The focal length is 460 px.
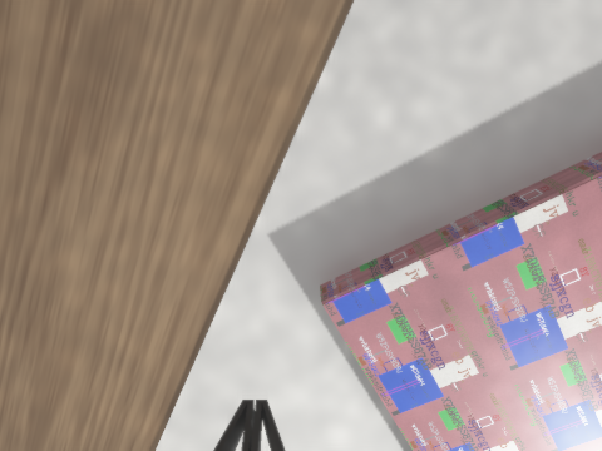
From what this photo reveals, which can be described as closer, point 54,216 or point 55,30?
point 55,30

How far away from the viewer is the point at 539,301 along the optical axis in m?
0.187

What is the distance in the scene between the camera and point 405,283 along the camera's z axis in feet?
0.603

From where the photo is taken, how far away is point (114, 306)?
20.5 centimetres

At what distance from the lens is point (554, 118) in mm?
175

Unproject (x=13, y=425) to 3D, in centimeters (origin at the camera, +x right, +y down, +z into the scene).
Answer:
(-15.1, 10.5, 23.2)

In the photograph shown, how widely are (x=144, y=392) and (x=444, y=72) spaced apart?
198 mm

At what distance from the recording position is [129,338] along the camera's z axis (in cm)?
21.2

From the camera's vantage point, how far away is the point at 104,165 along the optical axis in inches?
7.11

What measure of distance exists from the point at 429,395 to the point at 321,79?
0.465 feet

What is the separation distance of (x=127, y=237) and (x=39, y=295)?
2.10 inches

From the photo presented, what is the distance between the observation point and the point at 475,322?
191 mm

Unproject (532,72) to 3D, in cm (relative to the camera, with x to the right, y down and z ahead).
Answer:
(8.2, -5.5, 16.9)

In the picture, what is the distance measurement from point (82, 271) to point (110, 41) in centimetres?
9.8

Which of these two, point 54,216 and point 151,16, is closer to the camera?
point 151,16

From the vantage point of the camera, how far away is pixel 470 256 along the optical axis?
18.0 cm
